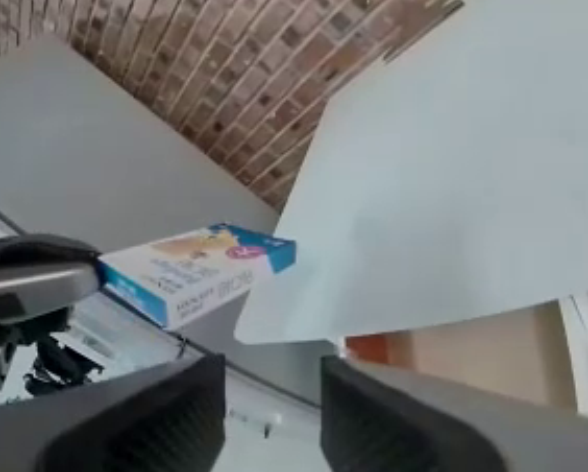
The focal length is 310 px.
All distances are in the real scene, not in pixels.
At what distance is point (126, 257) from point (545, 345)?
0.446 metres

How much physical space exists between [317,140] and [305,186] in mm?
147

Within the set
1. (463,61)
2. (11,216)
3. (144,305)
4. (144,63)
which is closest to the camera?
(144,305)

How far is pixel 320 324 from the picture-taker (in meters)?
0.287

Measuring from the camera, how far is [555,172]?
176 mm

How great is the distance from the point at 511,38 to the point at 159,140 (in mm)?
816

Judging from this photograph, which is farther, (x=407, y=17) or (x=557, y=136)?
(x=407, y=17)

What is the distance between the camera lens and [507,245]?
18.4 centimetres

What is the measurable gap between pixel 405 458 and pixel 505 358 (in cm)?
38.3

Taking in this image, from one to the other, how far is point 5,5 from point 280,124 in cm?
107.8

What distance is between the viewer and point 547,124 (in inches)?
7.75

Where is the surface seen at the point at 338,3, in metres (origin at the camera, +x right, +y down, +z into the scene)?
(0.101, -0.476, 0.550)

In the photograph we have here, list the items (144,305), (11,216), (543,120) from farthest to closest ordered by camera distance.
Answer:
(11,216) > (543,120) > (144,305)

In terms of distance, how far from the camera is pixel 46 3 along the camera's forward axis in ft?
2.112

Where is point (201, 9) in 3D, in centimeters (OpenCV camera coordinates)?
(-21.5, -53.5, 61.7)

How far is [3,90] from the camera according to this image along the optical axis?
0.535 metres

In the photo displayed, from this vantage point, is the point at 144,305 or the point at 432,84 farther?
the point at 432,84

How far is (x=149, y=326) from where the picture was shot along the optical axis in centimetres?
63.9

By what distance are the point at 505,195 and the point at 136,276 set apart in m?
0.254

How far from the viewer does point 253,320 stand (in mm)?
385

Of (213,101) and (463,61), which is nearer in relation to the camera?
(463,61)

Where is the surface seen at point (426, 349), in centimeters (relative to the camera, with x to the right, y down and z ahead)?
(19.5, 16.9, 44.4)

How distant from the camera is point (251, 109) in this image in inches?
32.20
